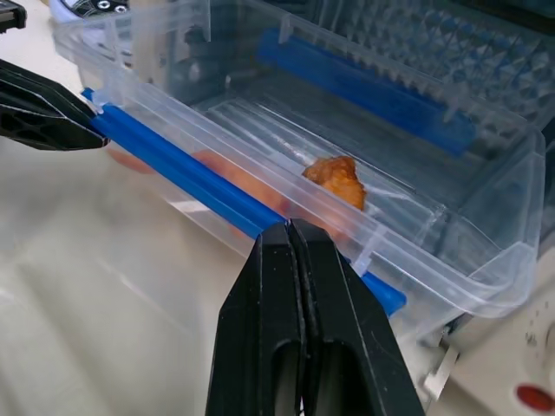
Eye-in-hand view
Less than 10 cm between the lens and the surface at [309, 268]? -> yes
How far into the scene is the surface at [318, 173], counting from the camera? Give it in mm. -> Roughly 218 mm.
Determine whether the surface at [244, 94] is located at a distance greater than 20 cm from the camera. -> yes
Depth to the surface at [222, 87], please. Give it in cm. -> The camera is 29.6 cm from the surface at [222, 87].
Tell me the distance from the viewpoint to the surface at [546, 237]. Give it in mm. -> It's about 140 mm away.
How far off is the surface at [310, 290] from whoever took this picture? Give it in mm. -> It's 64 mm away.
